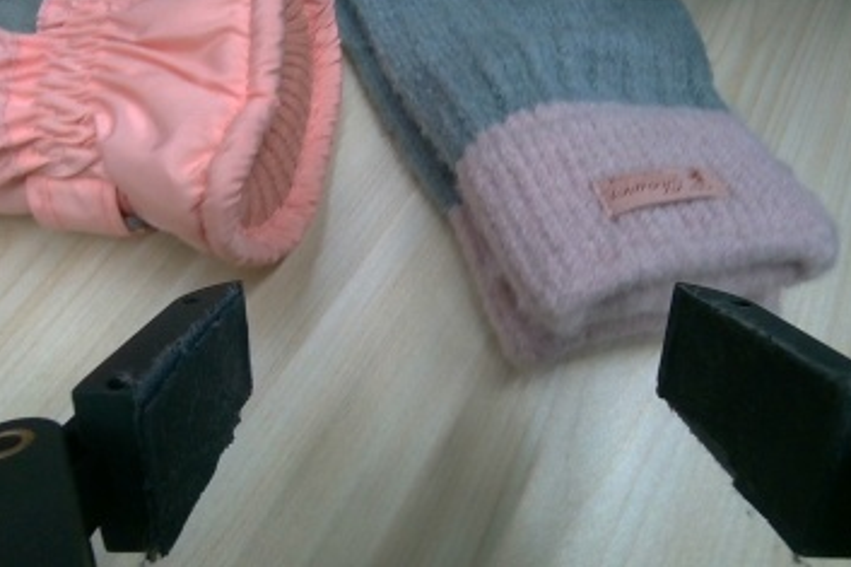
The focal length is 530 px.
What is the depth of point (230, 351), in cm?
8.4
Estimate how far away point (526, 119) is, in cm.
13.5
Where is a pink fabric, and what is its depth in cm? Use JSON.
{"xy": [577, 269], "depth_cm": 11.1}
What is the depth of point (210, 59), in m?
0.119
